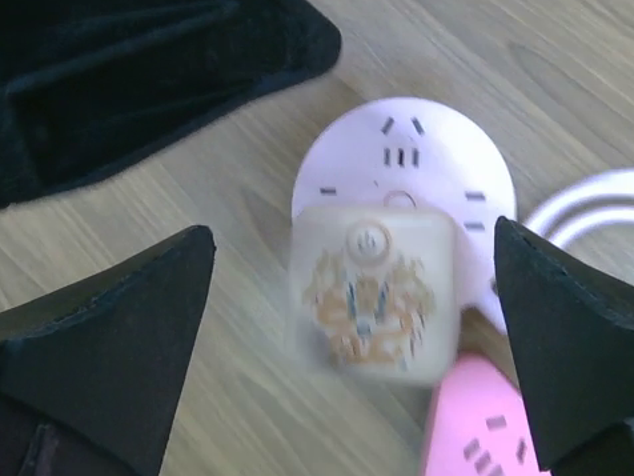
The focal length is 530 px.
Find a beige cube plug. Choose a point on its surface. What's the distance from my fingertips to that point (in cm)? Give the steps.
Where the fingertips would meet: pixel (351, 236), depth ≈ 14.9 cm
Beige cube plug: pixel (374, 307), depth ≈ 17.0 cm
Forward = object depth - fingertip depth = 17.0 - 14.9 = 2.1 cm
Right of the fingertips ≈ 0.7 cm
Down from the fingertips ≈ 2.6 cm
Straight-line distance = √(forward² + right² + down²) = √(2.1² + 0.7² + 2.6²) = 3.4 cm
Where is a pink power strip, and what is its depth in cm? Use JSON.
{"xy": [478, 443], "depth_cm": 20.6}
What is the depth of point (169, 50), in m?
0.105
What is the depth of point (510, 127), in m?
0.254
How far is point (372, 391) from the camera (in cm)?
25.1
